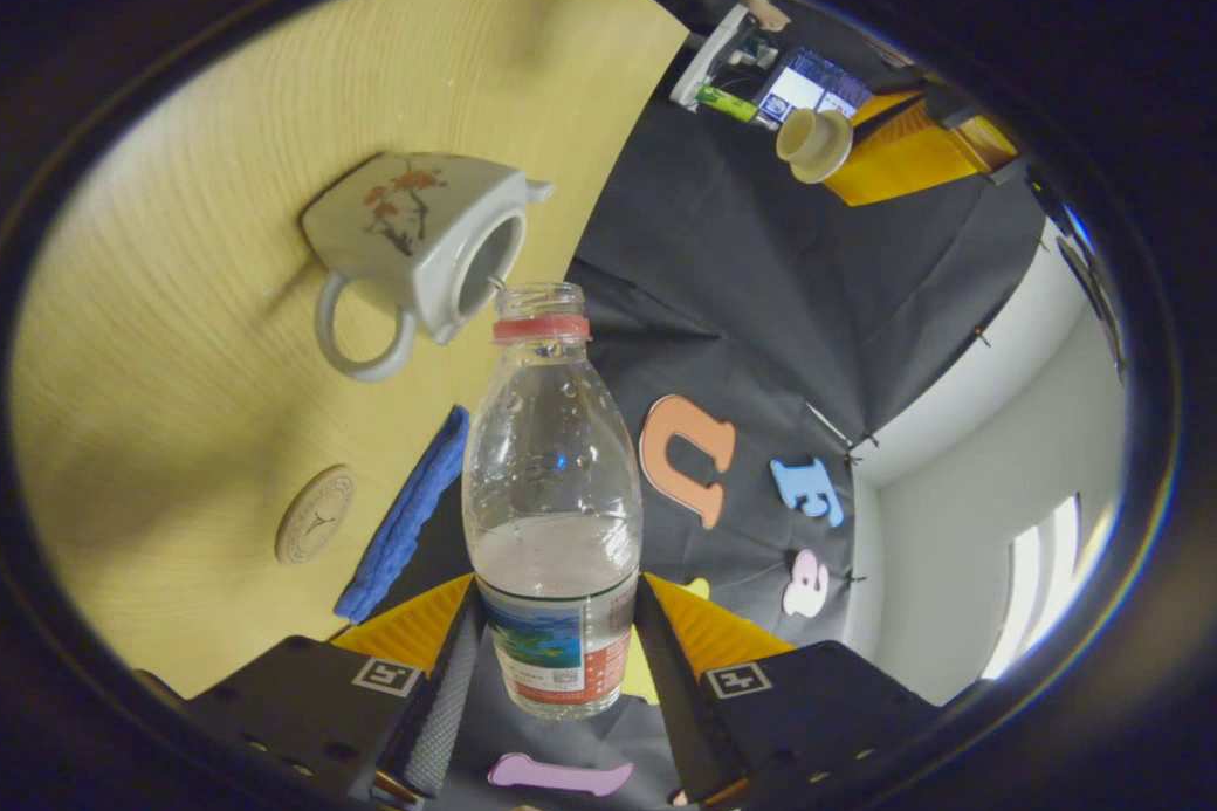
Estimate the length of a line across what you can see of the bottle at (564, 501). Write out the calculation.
Actual size ≈ 5.5 cm
Edges: (462, 501), (640, 501)
Apparent size = 640 - 462 = 178 px
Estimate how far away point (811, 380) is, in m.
1.266
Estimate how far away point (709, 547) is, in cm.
83.6
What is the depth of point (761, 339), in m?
1.193
